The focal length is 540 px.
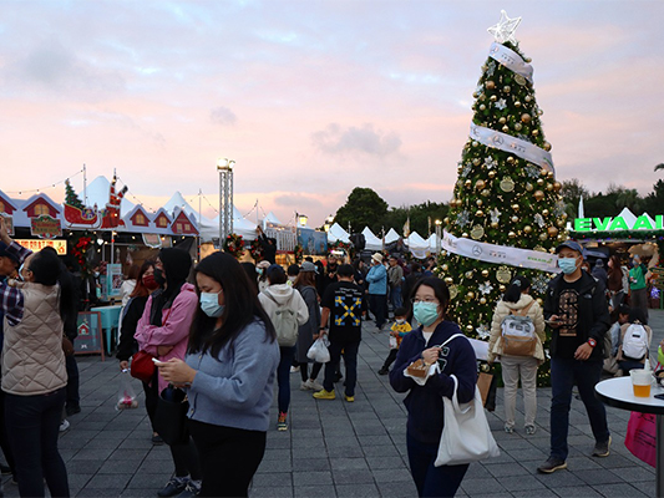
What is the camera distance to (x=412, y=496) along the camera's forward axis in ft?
13.7

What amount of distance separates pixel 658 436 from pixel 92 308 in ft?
34.5

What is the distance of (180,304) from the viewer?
382cm

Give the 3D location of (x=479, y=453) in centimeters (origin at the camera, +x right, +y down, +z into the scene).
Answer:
(75, 105, 277)

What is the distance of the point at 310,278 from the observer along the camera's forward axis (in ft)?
26.4

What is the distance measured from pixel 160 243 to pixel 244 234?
3824 mm

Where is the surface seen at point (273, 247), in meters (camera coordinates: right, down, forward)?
(-1.61, -0.05, 14.96)

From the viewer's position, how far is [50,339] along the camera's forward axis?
3.62m

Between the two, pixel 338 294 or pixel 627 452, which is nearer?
pixel 627 452

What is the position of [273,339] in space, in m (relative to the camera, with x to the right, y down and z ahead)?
(-0.29, 0.44, 2.66)

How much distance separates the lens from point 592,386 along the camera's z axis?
4.70 metres

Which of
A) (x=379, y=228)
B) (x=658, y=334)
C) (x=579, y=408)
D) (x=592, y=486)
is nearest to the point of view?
(x=592, y=486)

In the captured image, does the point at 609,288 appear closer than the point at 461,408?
No

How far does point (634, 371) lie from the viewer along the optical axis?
9.72 feet

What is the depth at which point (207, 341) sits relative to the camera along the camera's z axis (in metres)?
2.64

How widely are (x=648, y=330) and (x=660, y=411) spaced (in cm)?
576

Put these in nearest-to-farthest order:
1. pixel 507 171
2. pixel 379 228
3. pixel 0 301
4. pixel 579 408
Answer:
pixel 0 301 < pixel 579 408 < pixel 507 171 < pixel 379 228

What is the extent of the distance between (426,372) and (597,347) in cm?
259

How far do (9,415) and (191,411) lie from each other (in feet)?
5.01

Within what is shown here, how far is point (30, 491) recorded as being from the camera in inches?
131

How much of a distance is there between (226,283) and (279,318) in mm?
3627

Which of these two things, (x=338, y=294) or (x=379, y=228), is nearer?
(x=338, y=294)

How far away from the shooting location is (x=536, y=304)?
19.0 feet
